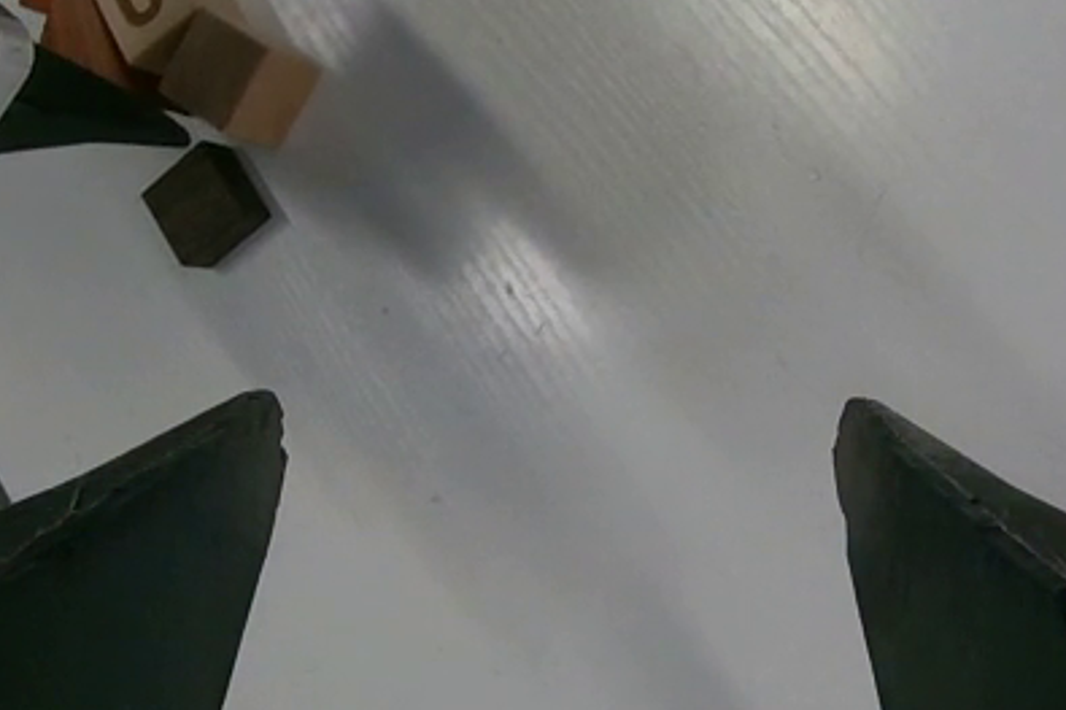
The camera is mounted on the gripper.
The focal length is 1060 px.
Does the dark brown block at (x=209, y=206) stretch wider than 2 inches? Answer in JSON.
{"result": false}
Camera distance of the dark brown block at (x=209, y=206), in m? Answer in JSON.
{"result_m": 0.335}
